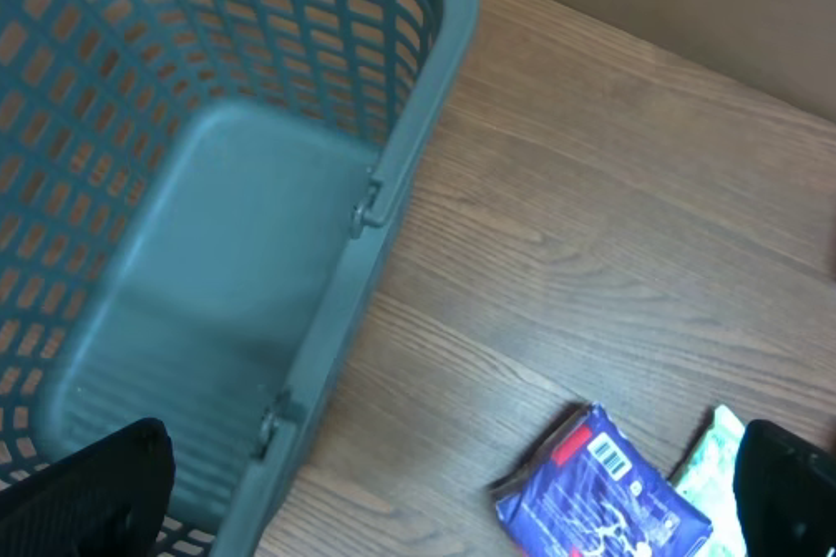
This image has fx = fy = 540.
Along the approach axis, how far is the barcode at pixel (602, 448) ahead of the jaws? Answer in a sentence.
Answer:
Projected onto the approach axis, the distance from the fingertips to the barcode at pixel (602, 448) comes to 24.6 centimetres.
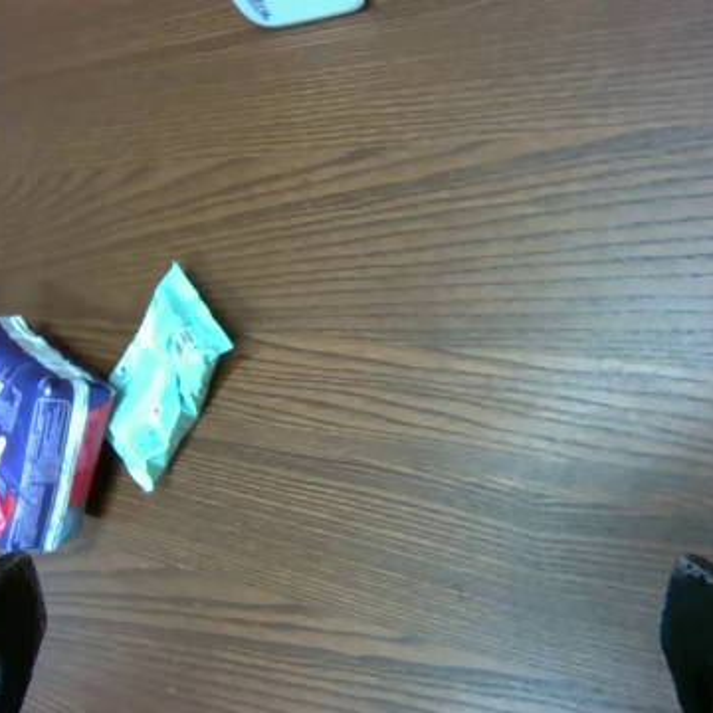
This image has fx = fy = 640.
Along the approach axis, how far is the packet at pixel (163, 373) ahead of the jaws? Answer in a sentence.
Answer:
Projected onto the approach axis, the distance from the fingertips to the packet at pixel (163, 373) comes to 30.5 centimetres.
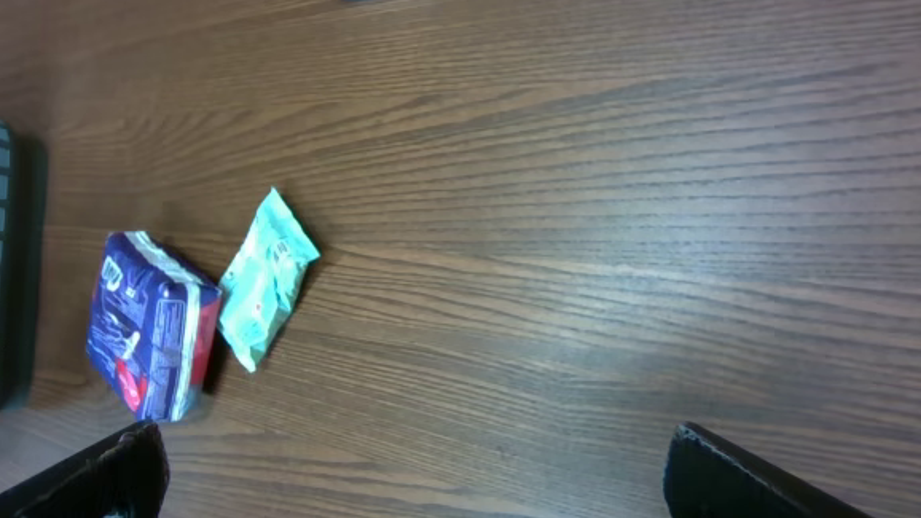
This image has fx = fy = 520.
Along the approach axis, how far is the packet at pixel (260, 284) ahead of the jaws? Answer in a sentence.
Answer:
Projected onto the approach axis, the distance from the fingertips to the packet at pixel (260, 284) comes to 30.4 centimetres.
